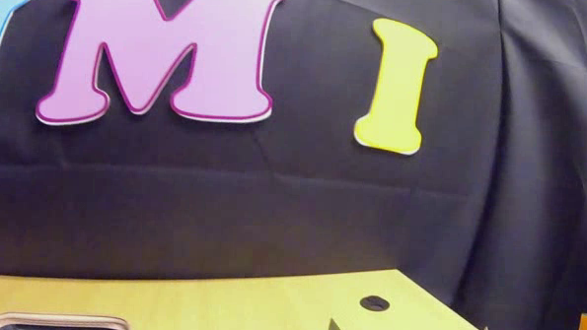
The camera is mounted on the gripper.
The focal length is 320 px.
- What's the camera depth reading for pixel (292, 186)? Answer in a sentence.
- The estimated depth of pixel (292, 186) from the camera is 50.7 centimeters.
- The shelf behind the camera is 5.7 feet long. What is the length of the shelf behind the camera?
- 5.7 feet
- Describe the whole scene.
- A black cloth hangs as a backdrop, with large colourful letter shapes on it. In front of it is a light wood-coloured surface with a dark round spot near its right corner. Parts of other objects show along the bottom edge of the photo.
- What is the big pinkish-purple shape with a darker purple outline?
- It is a letter M.
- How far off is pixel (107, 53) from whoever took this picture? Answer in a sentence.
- In camera coordinates, pixel (107, 53) has a depth of 38.1 centimeters.
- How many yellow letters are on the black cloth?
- One
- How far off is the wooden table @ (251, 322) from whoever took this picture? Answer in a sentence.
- In this image, the depth of the wooden table @ (251, 322) is roughly 40.0 centimeters.
